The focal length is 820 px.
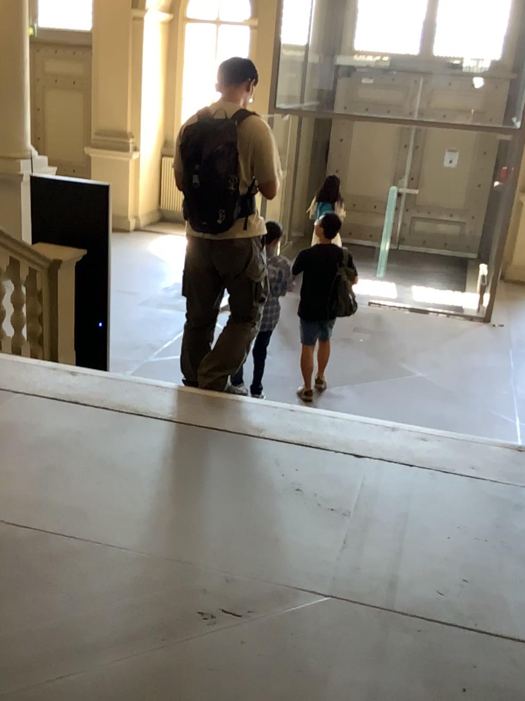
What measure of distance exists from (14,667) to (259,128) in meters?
2.72

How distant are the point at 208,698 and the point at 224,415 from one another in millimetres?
1775

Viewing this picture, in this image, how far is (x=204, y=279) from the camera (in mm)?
4167

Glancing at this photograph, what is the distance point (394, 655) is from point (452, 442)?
4.90ft

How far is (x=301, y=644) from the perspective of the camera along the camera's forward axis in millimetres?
2281

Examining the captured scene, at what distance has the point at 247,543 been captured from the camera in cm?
276

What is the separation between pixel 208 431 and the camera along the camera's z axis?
357 cm

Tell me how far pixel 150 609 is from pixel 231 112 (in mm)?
2371

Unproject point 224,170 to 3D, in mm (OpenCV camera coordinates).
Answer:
(-179, -831, 3831)

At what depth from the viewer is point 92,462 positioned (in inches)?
126

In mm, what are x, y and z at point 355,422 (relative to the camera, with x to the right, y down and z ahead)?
(422, 329, 3731)

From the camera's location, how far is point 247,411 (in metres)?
3.78

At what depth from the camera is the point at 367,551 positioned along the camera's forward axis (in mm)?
2772

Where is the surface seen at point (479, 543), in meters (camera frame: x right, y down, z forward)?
(0.76, 0.67, 2.87)

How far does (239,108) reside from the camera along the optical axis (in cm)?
386

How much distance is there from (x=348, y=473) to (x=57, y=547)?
122 cm

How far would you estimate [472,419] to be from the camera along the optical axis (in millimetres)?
4760
